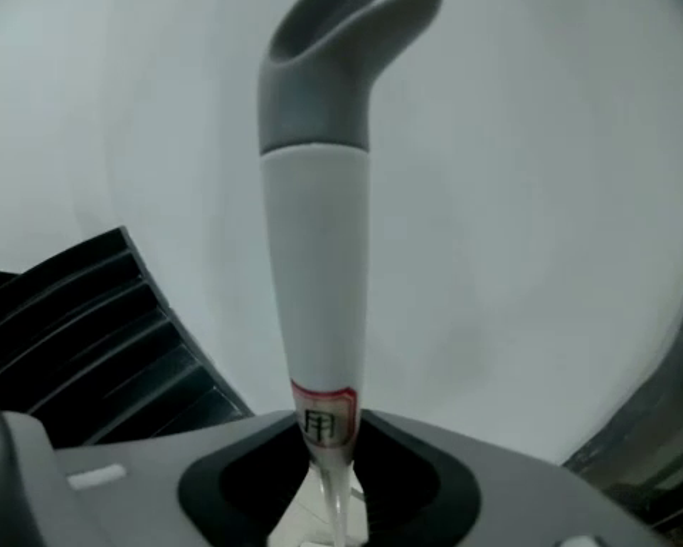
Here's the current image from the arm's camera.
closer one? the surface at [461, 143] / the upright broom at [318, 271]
upright broom at [318, 271]
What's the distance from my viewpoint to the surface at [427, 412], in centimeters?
27.1
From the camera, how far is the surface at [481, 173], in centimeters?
15.0
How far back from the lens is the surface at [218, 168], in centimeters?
30.8
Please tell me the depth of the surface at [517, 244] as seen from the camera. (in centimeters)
15.2
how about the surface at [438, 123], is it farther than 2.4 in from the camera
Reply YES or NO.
YES
